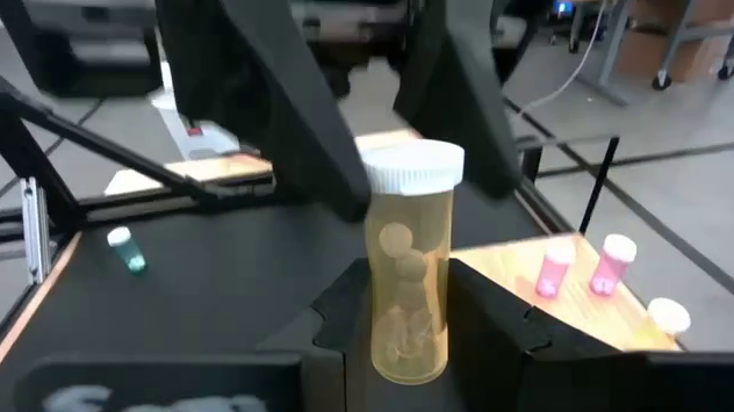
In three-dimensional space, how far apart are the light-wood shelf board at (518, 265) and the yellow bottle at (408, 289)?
37.6 cm
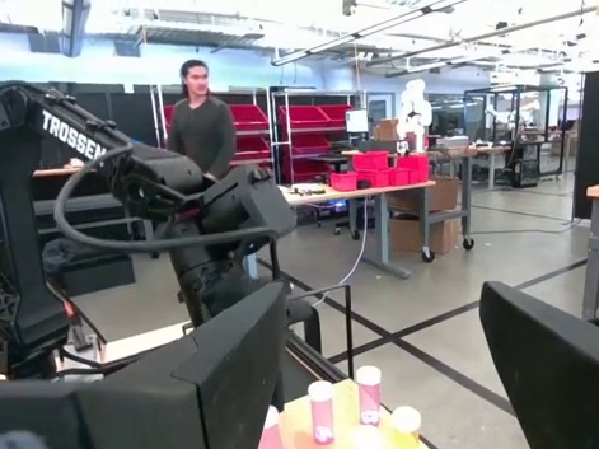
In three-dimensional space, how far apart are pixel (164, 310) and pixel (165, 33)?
364.4 cm
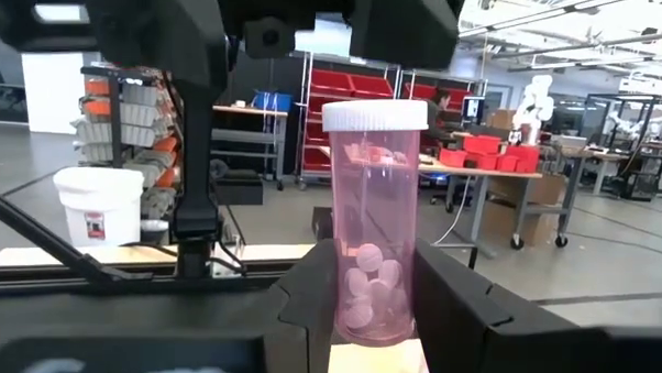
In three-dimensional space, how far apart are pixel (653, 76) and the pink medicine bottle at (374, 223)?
679.3 cm
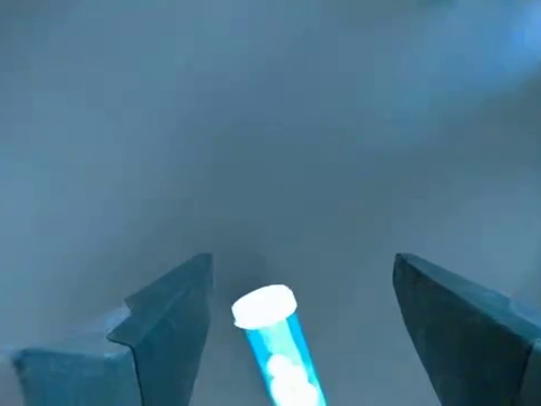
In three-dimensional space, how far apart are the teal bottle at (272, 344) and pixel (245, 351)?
3.5 cm
